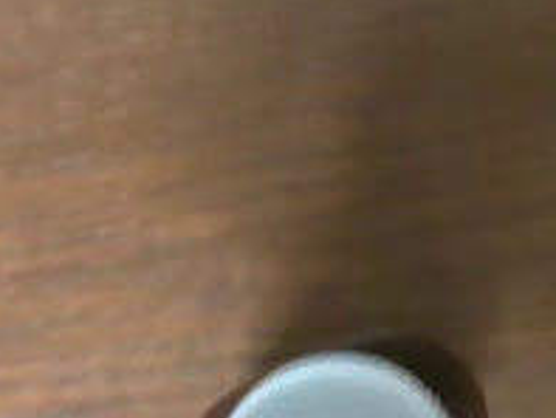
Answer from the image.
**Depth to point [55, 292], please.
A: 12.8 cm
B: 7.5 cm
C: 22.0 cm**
C

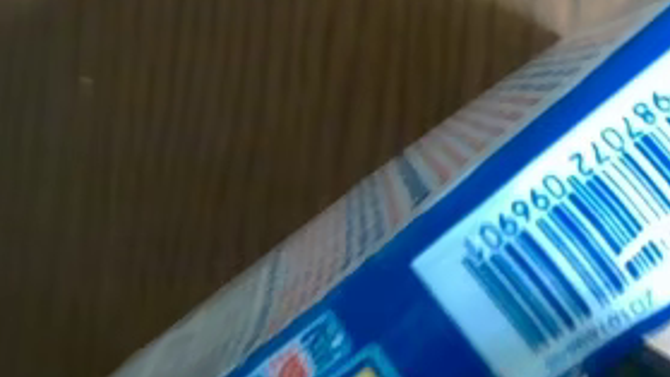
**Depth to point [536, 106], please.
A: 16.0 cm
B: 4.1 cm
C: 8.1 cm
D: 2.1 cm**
C

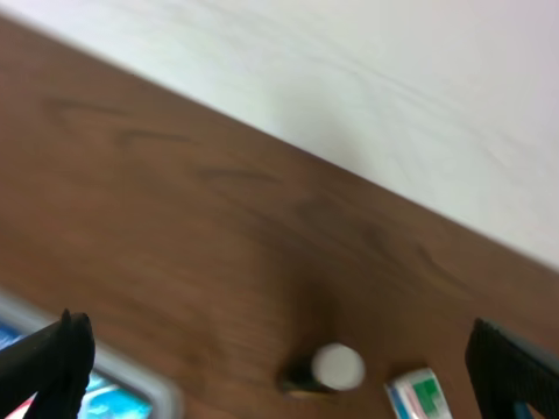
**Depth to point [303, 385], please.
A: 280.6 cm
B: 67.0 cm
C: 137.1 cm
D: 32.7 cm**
D

